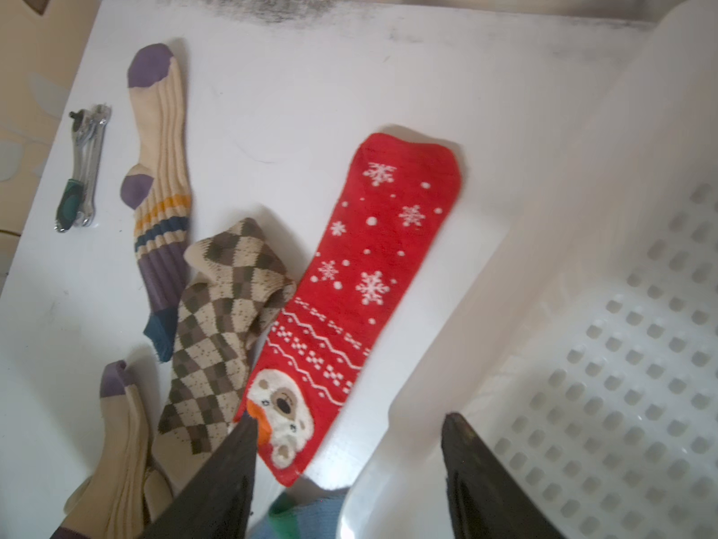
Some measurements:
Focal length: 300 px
The actual distance between pixel (437, 295) and pixel (131, 414) is close to 30 centimeters.
Of pixel (4, 51) and pixel (437, 295), the one with the larger depth is pixel (4, 51).
The picture puts pixel (182, 180) at a depth of 29 centimeters.
In this image, the depth of pixel (131, 414) is roughly 28 centimeters.
Measured from the camera, the farther of pixel (113, 379) and pixel (648, 332) is pixel (113, 379).
The depth of pixel (500, 188) is 19 centimeters.
